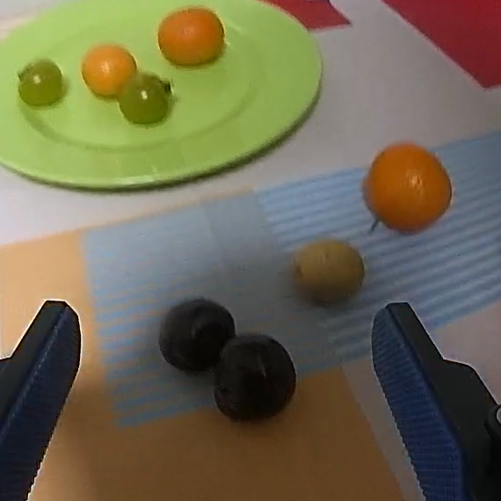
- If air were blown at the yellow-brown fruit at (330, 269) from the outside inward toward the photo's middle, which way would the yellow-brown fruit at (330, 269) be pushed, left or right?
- left
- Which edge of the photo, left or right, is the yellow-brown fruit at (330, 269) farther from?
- left
